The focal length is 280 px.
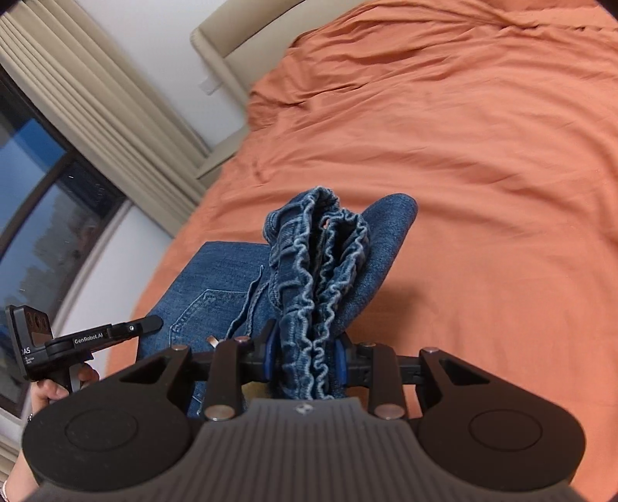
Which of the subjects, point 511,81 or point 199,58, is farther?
point 199,58

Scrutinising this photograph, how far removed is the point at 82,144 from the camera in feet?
3.18

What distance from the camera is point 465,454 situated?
0.04m

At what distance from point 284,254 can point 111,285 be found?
141.1cm

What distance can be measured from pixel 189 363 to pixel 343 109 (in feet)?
2.21

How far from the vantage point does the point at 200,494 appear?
0.105 ft

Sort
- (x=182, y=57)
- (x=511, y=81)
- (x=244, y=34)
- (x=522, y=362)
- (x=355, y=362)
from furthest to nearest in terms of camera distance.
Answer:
(x=182, y=57) > (x=244, y=34) > (x=511, y=81) > (x=522, y=362) > (x=355, y=362)

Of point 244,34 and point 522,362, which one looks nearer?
point 522,362

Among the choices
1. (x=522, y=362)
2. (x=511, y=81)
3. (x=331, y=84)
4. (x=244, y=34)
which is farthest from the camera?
(x=244, y=34)

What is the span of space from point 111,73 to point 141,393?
5.937 ft

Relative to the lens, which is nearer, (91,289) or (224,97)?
(91,289)

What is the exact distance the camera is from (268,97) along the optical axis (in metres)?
0.93

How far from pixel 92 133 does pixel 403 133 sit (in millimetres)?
1363

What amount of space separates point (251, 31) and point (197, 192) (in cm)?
90.2

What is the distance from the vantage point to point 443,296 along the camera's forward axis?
0.24m

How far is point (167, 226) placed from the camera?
1390mm

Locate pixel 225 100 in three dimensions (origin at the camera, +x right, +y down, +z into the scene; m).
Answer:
(-0.465, -0.905, 1.414)

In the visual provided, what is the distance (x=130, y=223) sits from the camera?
1.30m

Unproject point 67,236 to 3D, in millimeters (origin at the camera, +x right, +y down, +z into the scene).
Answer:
(-1247, -114, 1096)

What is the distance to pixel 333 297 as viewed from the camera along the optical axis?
0.12m

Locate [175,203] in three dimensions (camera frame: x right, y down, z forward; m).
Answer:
(-0.691, -0.291, 1.380)

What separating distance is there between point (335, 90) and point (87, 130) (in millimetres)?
1153

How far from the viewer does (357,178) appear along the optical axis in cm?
41.8
